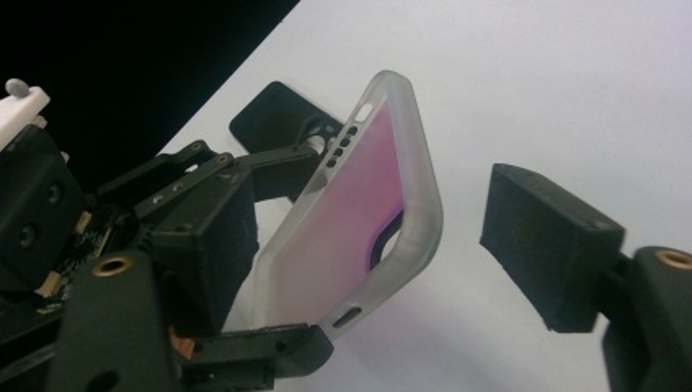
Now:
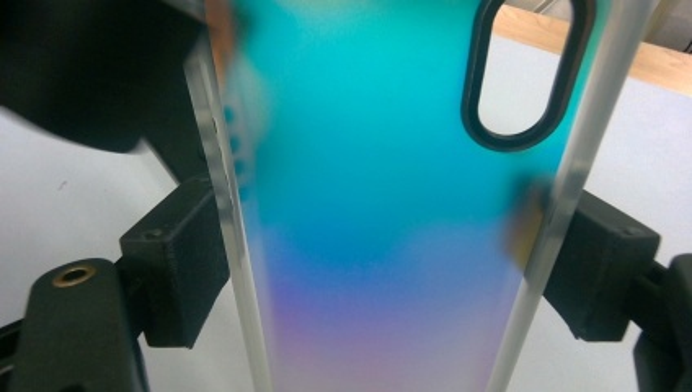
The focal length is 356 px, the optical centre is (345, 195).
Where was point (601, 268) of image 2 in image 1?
moved
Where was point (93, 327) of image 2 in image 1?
on the gripper
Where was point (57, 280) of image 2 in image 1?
on the gripper
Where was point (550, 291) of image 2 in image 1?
on the gripper
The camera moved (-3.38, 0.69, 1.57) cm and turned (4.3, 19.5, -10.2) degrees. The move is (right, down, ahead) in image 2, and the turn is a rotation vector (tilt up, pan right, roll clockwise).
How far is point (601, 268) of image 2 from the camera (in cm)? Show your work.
In image 1: it moved, so can't triangulate
Depth ≈ 7.2 cm
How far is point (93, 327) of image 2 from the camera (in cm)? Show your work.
In image 1: it moves with the camera, so can't triangulate
Depth ≈ 5.5 cm
